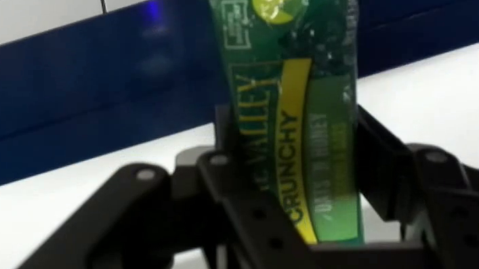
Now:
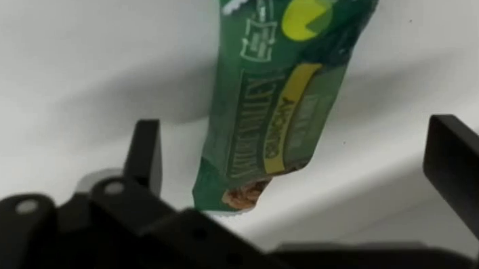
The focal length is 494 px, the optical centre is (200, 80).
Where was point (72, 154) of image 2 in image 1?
hidden
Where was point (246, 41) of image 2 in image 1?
moved
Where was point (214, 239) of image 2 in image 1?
on the gripper
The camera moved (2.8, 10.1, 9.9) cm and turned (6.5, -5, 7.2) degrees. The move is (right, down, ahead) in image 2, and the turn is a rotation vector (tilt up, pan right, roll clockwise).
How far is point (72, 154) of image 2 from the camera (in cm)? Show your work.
Same point in image 1: hidden, so can't triangulate
Estimated depth ≈ 18.7 cm
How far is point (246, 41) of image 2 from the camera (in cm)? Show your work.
Same point in image 1: it moved, so can't triangulate
Estimated depth ≈ 13.6 cm
